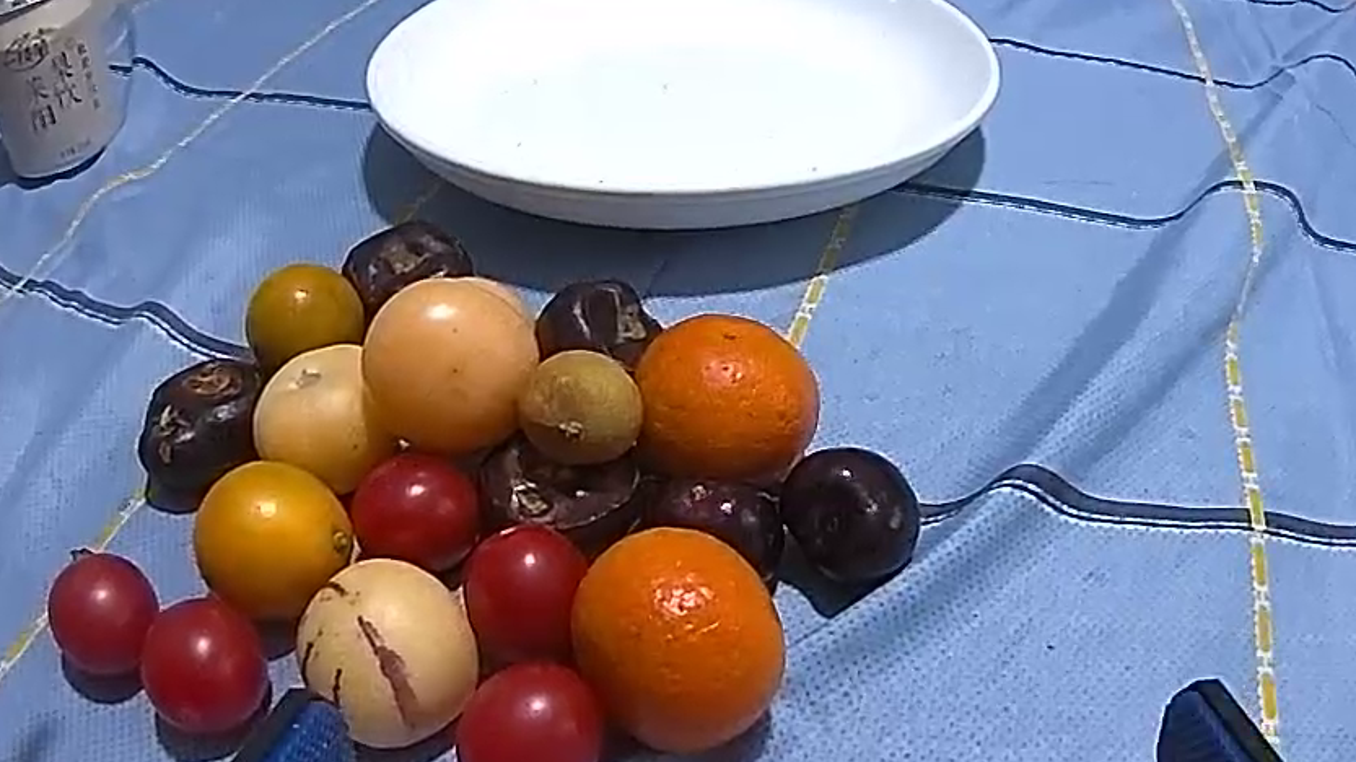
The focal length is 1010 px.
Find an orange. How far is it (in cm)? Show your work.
Location: (678, 637)
Edge pixels: (614, 545), (743, 729)
Size in the image = sqrt((743 - 614)^2 + (729 - 545)^2) = 225 px
Actual size: about 4.3 cm
Distance from the camera = focal length * actual size / size in the image = 1010 * 4.3 / 225 = 19.3 cm
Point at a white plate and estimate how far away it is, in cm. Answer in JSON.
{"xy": [651, 85], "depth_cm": 41.8}
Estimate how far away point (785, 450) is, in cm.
23.8
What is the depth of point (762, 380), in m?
0.236
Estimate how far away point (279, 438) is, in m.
0.233
